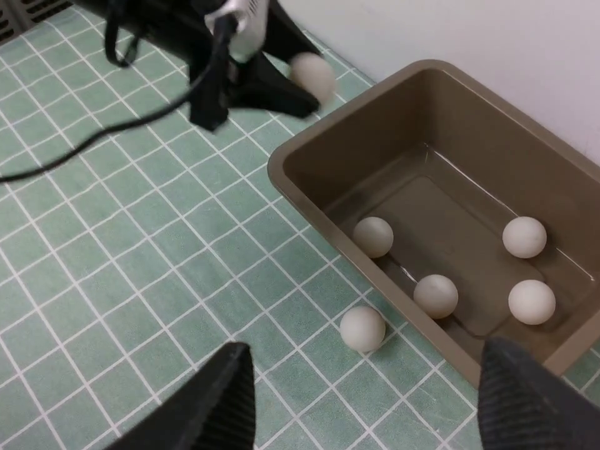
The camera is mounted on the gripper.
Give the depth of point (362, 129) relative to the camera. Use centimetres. Roughly 56.2 cm.
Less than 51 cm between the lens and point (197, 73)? yep
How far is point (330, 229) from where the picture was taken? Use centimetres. 47.0 cm, roughly.
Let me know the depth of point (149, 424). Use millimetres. I'd say 86 mm.
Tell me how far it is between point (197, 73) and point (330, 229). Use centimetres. Around 16.0 cm, point to point.
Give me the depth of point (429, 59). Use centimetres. It's about 57.5 cm away.
